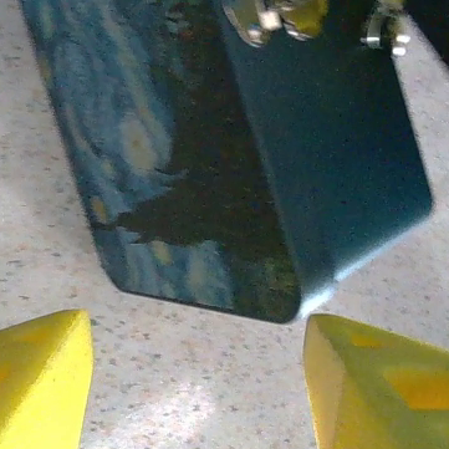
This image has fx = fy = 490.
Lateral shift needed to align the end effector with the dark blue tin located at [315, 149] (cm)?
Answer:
Right by 3.3 cm.
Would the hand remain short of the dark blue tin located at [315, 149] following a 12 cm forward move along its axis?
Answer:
Nope.
